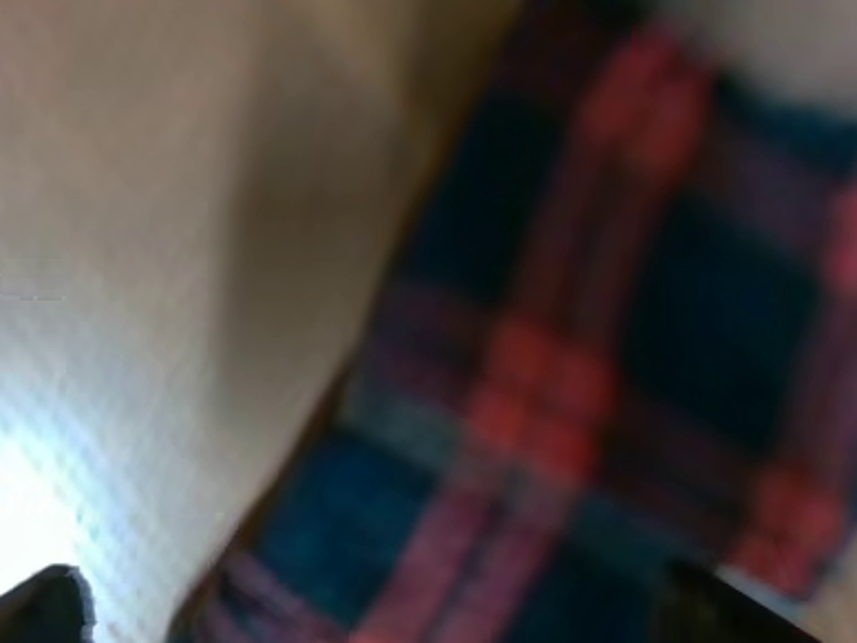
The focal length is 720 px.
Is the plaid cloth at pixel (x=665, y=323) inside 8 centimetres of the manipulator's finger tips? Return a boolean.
false
